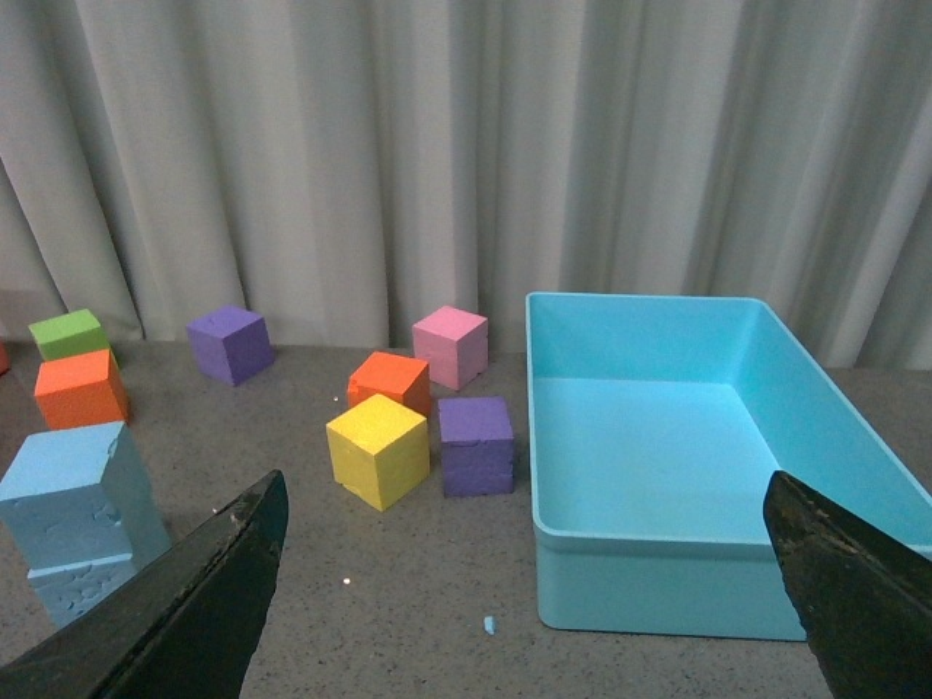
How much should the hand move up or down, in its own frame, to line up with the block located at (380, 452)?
Down: 21.4 cm

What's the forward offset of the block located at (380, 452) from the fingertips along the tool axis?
Roughly 27.0 cm

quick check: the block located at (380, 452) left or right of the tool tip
Left

